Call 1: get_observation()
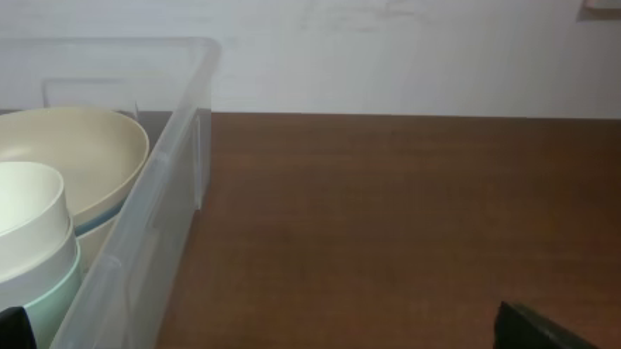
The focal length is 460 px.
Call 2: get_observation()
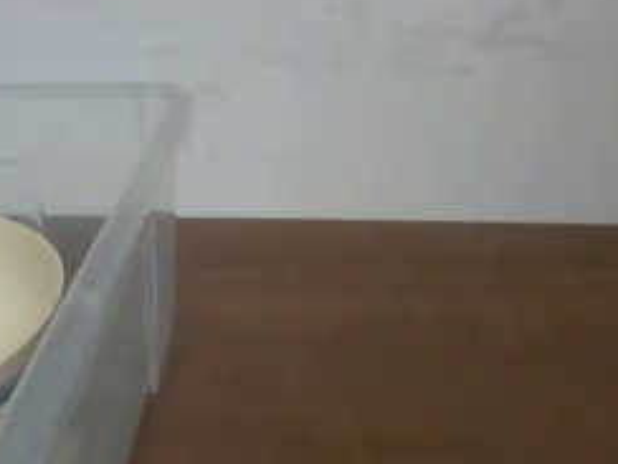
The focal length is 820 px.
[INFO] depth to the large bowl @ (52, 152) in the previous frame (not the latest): 40.4 cm
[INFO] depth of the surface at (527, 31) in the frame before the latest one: 58.7 cm
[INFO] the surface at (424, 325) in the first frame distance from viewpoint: 32.1 cm
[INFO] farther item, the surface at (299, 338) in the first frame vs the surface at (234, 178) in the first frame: The surface at (234, 178) in the first frame
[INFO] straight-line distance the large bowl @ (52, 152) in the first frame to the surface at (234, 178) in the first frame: 17.8 cm
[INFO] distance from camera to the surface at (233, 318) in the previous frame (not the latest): 31.3 cm
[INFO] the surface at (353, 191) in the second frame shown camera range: 62.4 cm
